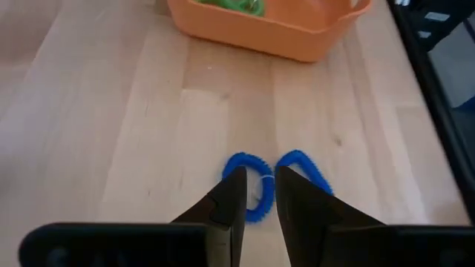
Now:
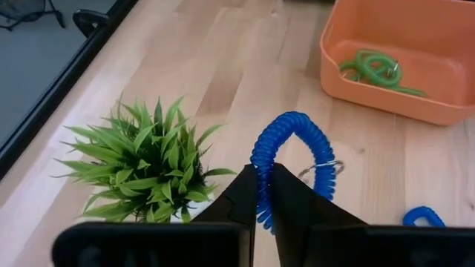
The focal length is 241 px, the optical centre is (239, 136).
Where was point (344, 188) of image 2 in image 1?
[206, 145]
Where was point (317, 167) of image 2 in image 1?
moved
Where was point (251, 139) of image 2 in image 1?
[72, 97]
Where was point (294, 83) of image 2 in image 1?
[138, 21]
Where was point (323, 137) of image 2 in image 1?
moved
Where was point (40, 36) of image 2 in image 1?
out of view
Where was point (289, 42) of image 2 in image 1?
out of view
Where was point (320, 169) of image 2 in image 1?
moved
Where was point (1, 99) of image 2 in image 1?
out of view
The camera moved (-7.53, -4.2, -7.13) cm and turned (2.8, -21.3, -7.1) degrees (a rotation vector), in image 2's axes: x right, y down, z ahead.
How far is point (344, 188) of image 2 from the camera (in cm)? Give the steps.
Match in image 1: (206, 145)
Lens distortion: small
Corrected for the turn = (206, 145) rotated by (-2.8, 21.3, 7.1) degrees = (295, 159)
Parallax in x = 295 - 344 = -49 px
Pixels from centre = 295 - 239 = 56 px
Depth = (focal length · move right - pixels from centre · move ahead) / parallax = (241 · (-7.53) - 56 · (-7.13)) / (-49) = (-1814.73 - (-399.28)) / (-49) = -1415.45 / (-49) = 28.9 cm
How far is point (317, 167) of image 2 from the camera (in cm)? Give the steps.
Match in image 1: it moved, so can't triangulate
Depth by eye ≈ 12.6 cm
